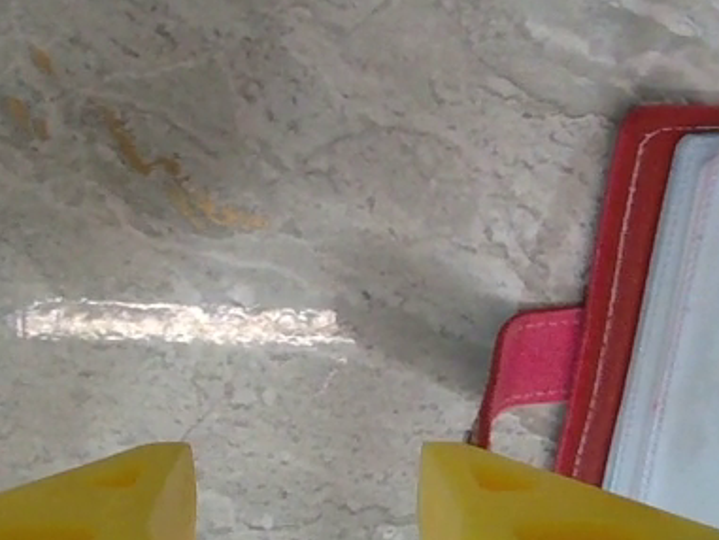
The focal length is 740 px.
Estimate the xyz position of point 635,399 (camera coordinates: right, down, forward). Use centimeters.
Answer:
(5.6, 2.6, 15.8)

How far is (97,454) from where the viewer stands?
0.458 ft

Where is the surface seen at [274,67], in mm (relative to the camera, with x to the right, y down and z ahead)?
(-14, -33, 119)

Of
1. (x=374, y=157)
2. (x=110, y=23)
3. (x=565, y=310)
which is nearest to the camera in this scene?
(x=110, y=23)

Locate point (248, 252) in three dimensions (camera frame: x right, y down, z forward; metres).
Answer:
(-0.020, -0.003, 0.131)

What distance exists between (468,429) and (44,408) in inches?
3.33

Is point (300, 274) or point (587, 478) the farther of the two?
point (587, 478)

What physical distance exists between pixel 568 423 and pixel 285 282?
6.9 cm

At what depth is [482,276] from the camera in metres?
0.15

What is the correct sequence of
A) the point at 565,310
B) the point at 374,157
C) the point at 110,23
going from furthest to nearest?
the point at 565,310 → the point at 374,157 → the point at 110,23

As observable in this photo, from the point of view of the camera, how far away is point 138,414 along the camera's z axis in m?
0.14

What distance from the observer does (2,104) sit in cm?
11.0

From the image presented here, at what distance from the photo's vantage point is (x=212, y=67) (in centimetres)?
11.6

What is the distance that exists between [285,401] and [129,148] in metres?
0.06

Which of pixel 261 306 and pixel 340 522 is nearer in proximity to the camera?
pixel 261 306

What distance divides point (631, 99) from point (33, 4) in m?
0.10

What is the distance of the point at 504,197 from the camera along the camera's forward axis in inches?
5.51

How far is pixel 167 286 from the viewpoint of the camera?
0.13 metres

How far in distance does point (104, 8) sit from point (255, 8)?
24 mm

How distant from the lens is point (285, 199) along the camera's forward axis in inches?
5.07

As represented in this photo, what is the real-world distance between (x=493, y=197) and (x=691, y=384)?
60 millimetres

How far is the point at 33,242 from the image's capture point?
120mm
